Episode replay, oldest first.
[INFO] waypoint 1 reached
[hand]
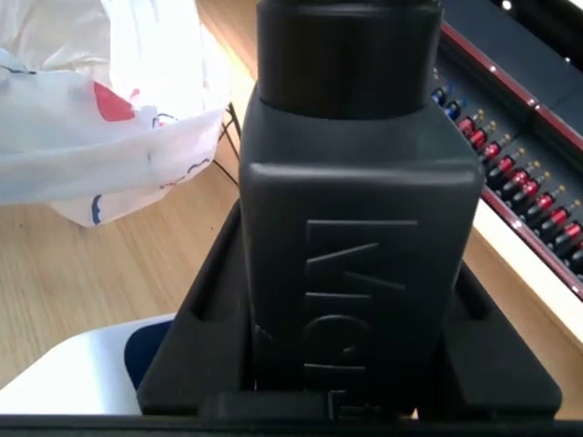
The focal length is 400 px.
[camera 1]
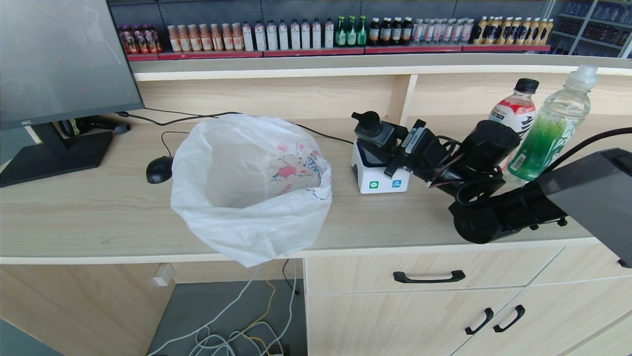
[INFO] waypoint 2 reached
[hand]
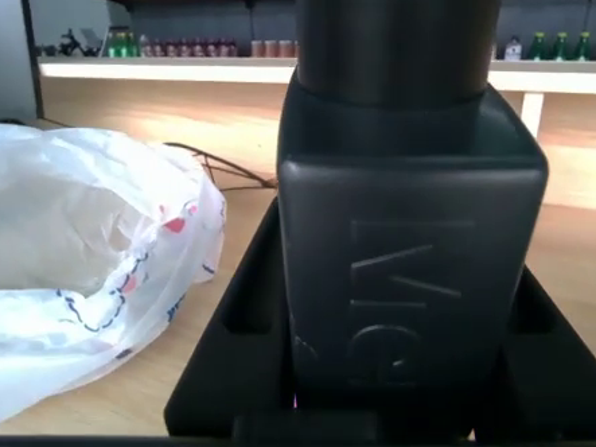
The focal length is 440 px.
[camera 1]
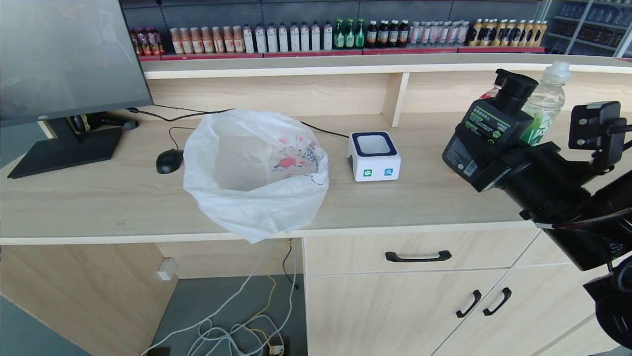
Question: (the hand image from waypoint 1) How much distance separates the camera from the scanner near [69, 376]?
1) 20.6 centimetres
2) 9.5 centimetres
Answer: 2) 9.5 centimetres

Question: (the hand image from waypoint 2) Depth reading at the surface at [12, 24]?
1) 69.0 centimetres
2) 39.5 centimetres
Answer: 1) 69.0 centimetres

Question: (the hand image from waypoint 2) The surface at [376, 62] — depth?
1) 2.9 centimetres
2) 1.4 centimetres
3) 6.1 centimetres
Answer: 3) 6.1 centimetres

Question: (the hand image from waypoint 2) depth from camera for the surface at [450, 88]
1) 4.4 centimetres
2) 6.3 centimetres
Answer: 2) 6.3 centimetres

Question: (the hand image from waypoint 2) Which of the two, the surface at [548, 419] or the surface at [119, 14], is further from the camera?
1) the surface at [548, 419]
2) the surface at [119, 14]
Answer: 2) the surface at [119, 14]

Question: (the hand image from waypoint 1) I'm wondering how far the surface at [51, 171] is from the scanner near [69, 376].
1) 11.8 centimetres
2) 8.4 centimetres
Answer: 2) 8.4 centimetres

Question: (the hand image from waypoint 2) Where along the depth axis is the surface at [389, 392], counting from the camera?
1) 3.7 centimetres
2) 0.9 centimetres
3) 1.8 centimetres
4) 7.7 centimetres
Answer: 4) 7.7 centimetres

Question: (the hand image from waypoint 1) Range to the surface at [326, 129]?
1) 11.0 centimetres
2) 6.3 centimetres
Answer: 2) 6.3 centimetres

